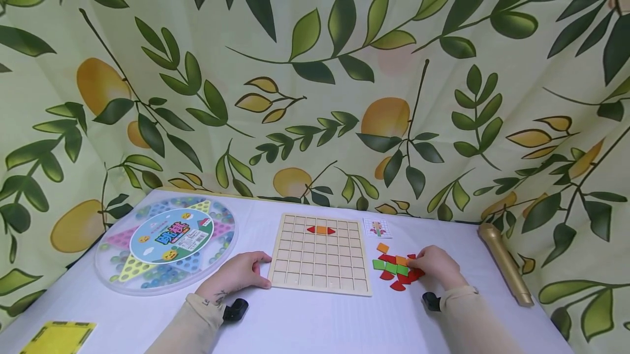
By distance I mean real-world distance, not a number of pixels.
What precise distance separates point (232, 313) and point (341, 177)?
40.6 cm

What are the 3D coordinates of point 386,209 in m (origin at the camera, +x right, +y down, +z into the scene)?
(0.220, 0.109, 0.690)

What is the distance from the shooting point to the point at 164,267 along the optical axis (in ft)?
1.539

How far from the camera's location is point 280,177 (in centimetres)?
64.1

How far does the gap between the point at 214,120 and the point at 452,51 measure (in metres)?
0.499

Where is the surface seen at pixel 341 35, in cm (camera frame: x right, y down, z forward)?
(4.8, -27.4, 39.6)

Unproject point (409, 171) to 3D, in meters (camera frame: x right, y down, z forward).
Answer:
(0.249, -0.017, 0.591)

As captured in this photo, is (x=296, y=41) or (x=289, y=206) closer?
(x=296, y=41)

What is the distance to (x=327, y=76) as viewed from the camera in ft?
1.466

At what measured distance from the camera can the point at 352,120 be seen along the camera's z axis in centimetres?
51.0

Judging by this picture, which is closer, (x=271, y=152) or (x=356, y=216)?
(x=271, y=152)

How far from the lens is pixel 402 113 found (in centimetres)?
47.3

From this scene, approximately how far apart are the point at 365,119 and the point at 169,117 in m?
0.456

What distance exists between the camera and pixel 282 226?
60.6cm

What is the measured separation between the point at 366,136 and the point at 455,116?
191 millimetres

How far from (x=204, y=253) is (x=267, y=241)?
5.53 inches

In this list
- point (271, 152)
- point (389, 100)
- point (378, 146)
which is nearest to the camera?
point (389, 100)

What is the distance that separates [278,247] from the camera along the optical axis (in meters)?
0.551

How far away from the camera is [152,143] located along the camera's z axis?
0.588 m

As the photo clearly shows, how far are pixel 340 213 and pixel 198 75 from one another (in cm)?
51.6

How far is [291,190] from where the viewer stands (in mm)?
664

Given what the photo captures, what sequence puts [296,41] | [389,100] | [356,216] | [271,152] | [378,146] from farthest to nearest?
[356,216] → [271,152] → [378,146] → [389,100] → [296,41]

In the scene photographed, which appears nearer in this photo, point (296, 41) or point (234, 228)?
point (296, 41)
